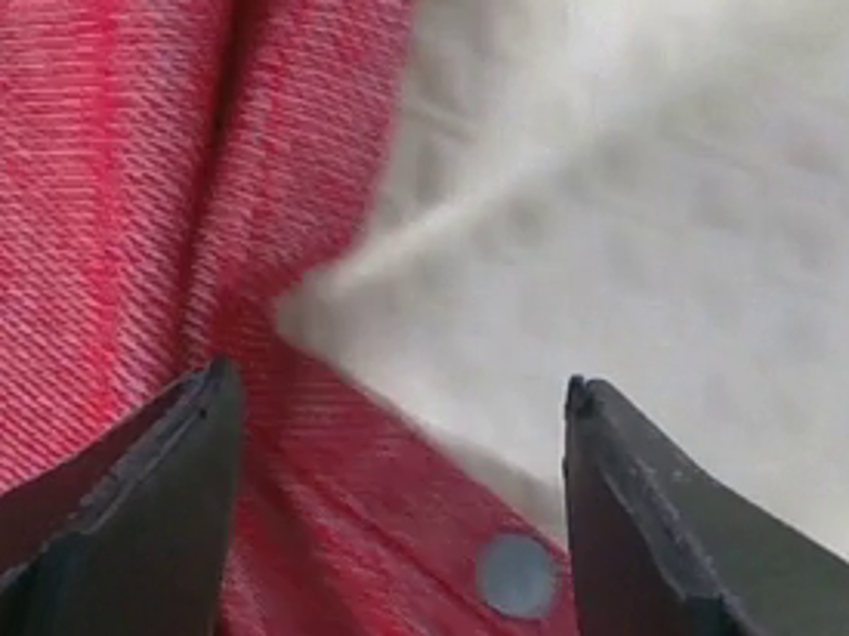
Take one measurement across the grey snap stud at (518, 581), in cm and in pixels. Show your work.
True span ≈ 1.2 cm
Edges: (518, 535), (518, 619)
Apparent span = 619 − 535 = 84 px
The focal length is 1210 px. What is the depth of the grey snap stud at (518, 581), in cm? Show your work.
Distance from the camera = focal length × true span ÷ apparent span = 1210 × 1.2 ÷ 84 = 17.3 cm
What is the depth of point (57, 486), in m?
0.104
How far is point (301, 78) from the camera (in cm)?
16.8
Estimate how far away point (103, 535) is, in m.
0.094
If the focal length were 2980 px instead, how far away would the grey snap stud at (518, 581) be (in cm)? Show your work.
Distance from the camera = focal length × true span ÷ apparent span = 2980 × 1.2 ÷ 84 = 42.6 cm
